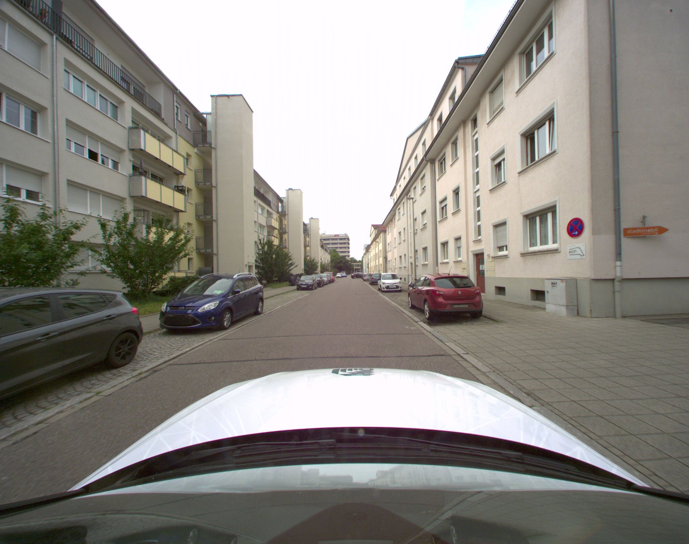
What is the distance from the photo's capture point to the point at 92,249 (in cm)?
1133

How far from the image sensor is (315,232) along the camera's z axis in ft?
228

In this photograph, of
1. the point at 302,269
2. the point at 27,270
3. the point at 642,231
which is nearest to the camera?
the point at 642,231

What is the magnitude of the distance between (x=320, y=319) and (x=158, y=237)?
1088 cm

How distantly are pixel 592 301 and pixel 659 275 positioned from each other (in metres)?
1.92

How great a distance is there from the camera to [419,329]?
6.73 metres

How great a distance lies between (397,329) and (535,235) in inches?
284

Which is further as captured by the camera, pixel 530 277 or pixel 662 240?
pixel 530 277

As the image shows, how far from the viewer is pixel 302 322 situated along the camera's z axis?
792 cm

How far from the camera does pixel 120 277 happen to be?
11956 millimetres

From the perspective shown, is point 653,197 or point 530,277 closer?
point 653,197

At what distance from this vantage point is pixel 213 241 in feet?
80.4

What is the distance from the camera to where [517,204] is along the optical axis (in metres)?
10.1

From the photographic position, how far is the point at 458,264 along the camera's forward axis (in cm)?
1595

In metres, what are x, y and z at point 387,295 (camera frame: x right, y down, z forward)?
(2.50, 1.60, 16.73)

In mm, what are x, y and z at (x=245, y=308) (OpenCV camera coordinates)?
(-3701, 1336, 9208)

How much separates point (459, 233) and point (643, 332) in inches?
425

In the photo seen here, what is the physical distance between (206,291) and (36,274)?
16.3ft

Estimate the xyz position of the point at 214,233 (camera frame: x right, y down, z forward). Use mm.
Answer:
(-11083, -3007, 21114)

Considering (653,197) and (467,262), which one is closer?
(653,197)

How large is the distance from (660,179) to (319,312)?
426 inches

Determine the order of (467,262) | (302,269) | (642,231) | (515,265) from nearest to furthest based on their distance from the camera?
1. (642,231)
2. (515,265)
3. (467,262)
4. (302,269)

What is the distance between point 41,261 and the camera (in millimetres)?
7813
